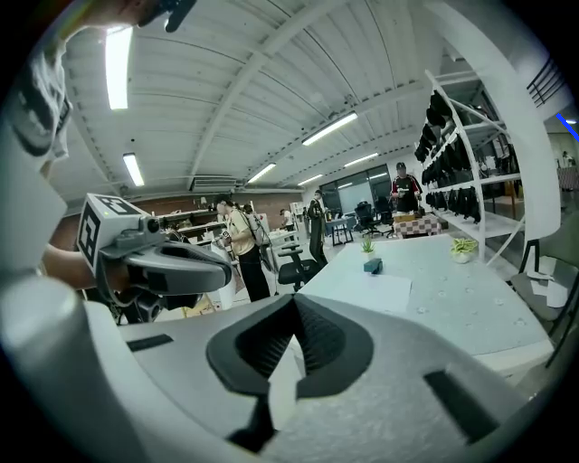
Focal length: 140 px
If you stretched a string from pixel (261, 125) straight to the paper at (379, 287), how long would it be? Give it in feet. 9.9ft
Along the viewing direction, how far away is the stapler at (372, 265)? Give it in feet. 1.3ft
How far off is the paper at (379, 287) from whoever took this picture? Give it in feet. 1.2ft
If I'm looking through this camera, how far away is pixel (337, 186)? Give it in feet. 17.3ft
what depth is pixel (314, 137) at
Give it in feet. 7.8ft
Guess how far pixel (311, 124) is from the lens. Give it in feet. 8.2ft
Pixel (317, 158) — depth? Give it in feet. 14.4ft
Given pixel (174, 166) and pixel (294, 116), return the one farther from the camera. pixel (174, 166)
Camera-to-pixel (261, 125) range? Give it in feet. 7.5ft
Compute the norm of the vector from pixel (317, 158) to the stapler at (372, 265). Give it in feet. 15.5ft
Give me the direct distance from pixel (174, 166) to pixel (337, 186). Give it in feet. 17.9ft
